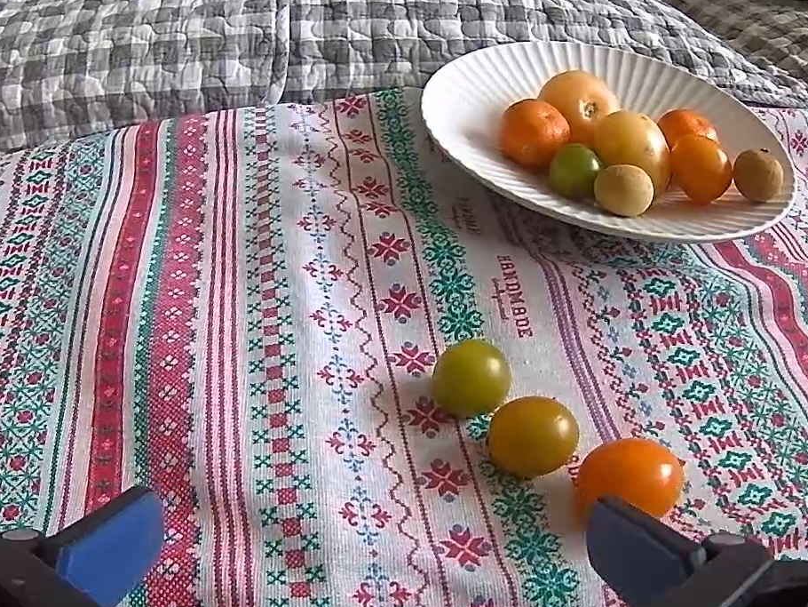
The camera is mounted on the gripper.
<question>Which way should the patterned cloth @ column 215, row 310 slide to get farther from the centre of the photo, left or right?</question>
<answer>Left</answer>
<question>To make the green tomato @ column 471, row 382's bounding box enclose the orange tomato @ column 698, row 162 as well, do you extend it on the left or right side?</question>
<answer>Right</answer>
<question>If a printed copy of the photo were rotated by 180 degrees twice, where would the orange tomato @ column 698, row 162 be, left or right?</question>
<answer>Right</answer>
